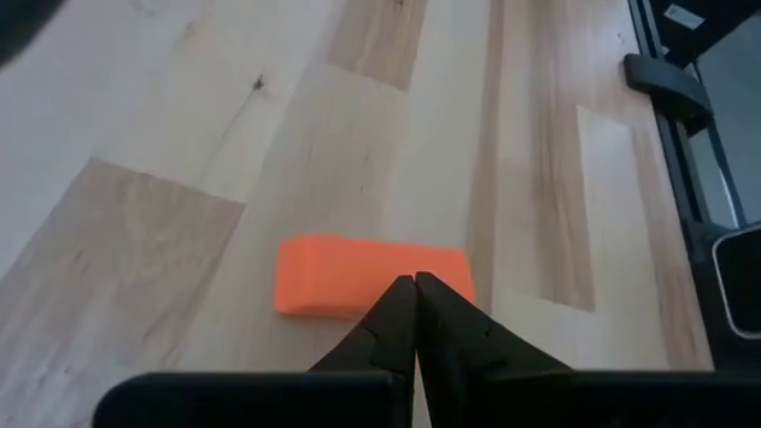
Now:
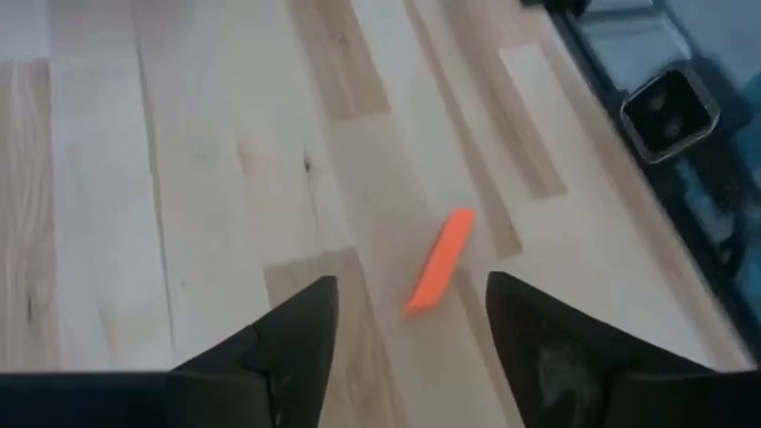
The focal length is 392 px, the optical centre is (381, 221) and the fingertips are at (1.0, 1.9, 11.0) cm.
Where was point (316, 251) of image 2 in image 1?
[186, 181]
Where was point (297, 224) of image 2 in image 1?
[188, 136]
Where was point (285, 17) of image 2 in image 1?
out of view
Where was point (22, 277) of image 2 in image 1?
out of view
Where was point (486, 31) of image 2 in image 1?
[572, 80]
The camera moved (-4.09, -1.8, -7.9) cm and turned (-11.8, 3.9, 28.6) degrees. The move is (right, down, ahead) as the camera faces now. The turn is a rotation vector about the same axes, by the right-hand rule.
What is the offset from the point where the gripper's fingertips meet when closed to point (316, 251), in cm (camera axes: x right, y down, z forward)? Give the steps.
Same point in image 1: (186, 181)
Lens distortion: small
With the camera's turn undone = (186, 181) rotated by (11.8, -3.9, -28.6) degrees = (134, 210)
Shift in x = 134 - 316 = -182 px
Pixels from centre = 134 - 381 = -247 px
Depth = (focal length * move right - pixels from centre * move ahead) / shift = (392 * (-4.09) - (-247) * (-7.9)) / (-182) = (-1603.28 - 1951.3) / (-182) = -3554.58 / (-182) = 19.5 cm
Right of the camera = (x - centre x) * depth / focal length = (316 - 381) * 19.5 / 392 = -3.2 cm
Down from the camera = (y - centre y) * depth / focal length = (251 - 221) * 19.5 / 392 = 1.5 cm
Offset = (right, down, depth) - fingertips = (-3.2, 1.5, 19.5) - (1.0, 1.9, 11.0) = (-4.2, -0.4, 8.5) cm
If I closed now, would that point be between the fingertips? no
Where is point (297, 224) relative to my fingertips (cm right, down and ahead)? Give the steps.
Same point in image 1: (188, 136)
Lens distortion: small
With the camera's turn undone = (188, 136) rotated by (11.8, -3.9, -28.6) degrees = (106, 167)
Shift in x = 106 - 297 = -191 px
Pixels from centre = 106 - 381 = -275 px
Depth = (focal length * move right - pixels from centre * move ahead) / shift = (392 * (-4.09) - (-275) * (-7.9)) / (-191) = (-1603.28 - 2172.5) / (-191) = -3775.78 / (-191) = 19.8 cm
Right of the camera = (x - centre x) * depth / focal length = (297 - 381) * 19.8 / 392 = -4.2 cm
Down from the camera = (y - centre y) * depth / focal length = (224 - 221) * 19.8 / 392 = 0.2 cm
Offset = (right, down, depth) - fingertips = (-4.2, 0.2, 19.8) - (1.0, 1.9, 11.0) = (-5.2, -1.7, 8.8) cm
If I closed now, would that point be between the fingertips? no
